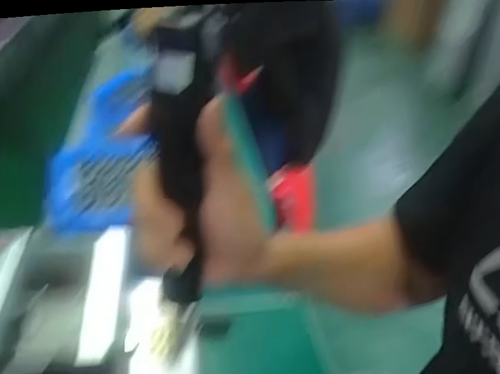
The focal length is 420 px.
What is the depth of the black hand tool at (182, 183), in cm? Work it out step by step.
Edges: (186, 29), (168, 299)
True size parallel to the image plane ~ 17.2 cm
Apparent size = sqrt((186 - 168)**2 + (299 - 29)**2) = 271 px
Depth = focal length * true size / apparent size = 420 * 17.2 / 271 = 26.7 cm
